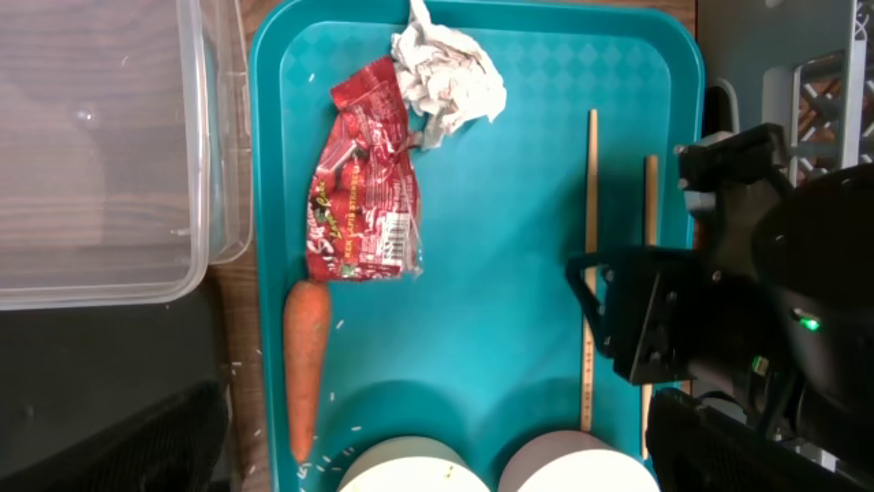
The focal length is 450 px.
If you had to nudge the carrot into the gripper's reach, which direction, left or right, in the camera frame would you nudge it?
right
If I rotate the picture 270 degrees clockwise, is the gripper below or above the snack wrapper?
above
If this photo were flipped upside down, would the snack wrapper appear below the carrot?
yes
